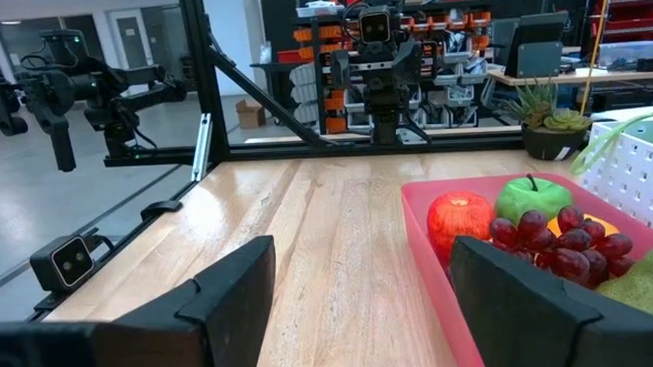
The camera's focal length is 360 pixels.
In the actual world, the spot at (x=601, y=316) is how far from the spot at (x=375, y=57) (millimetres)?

Roughly 538mm in a straight line.

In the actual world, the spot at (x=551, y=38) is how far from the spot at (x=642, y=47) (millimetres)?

Roughly 507mm in a straight line.

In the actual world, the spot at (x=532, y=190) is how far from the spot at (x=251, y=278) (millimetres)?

Roughly 375mm in a straight line.

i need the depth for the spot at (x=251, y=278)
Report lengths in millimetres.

The camera is 81mm from the spot at (x=251, y=278).

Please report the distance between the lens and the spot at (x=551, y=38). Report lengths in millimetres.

It's 1930mm away.

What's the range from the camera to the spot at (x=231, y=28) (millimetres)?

4014mm or so.

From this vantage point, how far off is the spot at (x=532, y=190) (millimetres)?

It's 372mm away.

